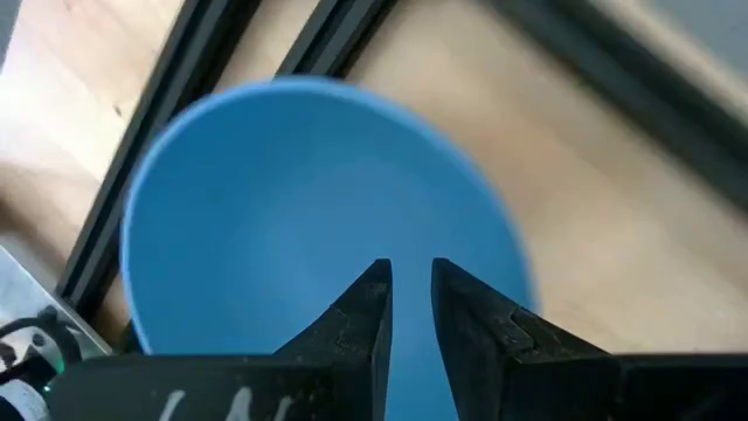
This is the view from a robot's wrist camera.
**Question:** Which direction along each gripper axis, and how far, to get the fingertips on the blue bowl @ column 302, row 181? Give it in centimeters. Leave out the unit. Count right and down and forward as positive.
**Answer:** [-4.4, -1.1, 6.8]

